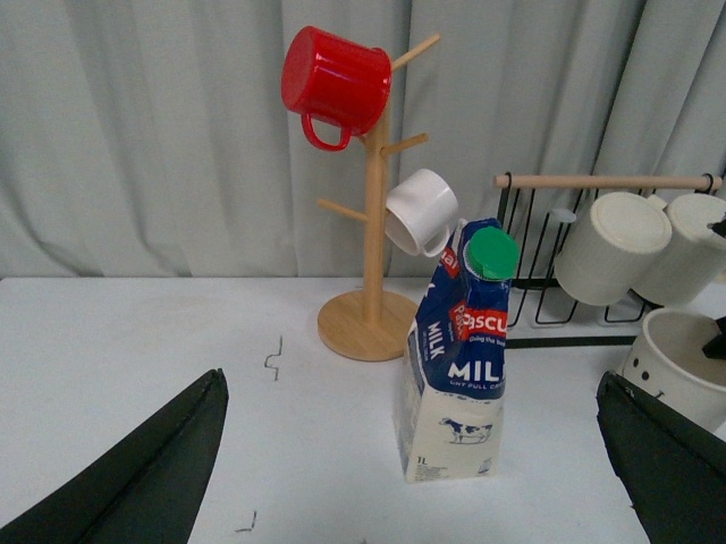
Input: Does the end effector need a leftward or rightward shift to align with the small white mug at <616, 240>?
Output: right
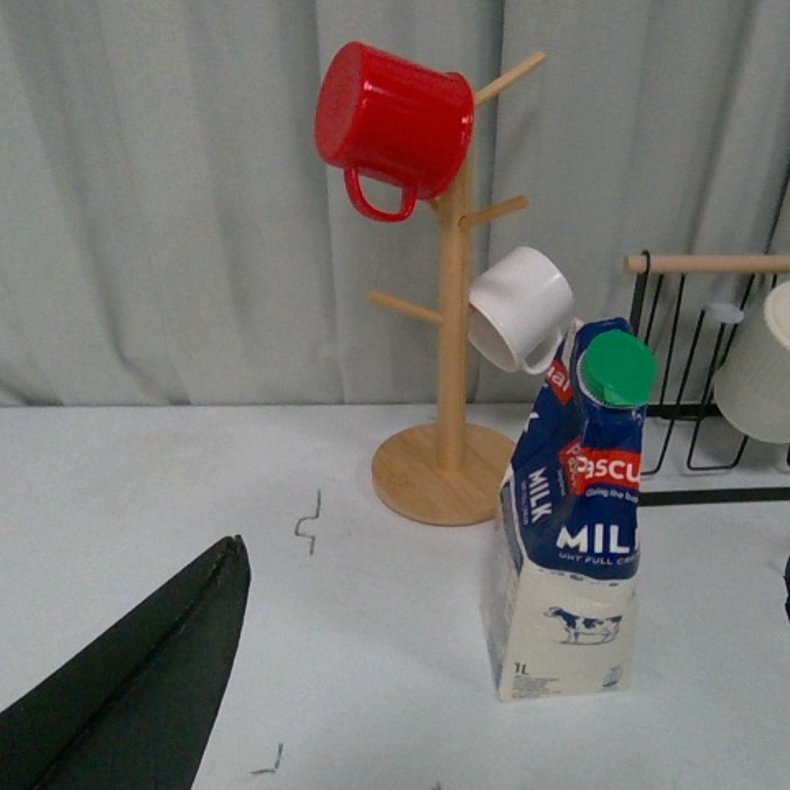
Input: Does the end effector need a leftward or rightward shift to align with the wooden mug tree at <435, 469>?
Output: left
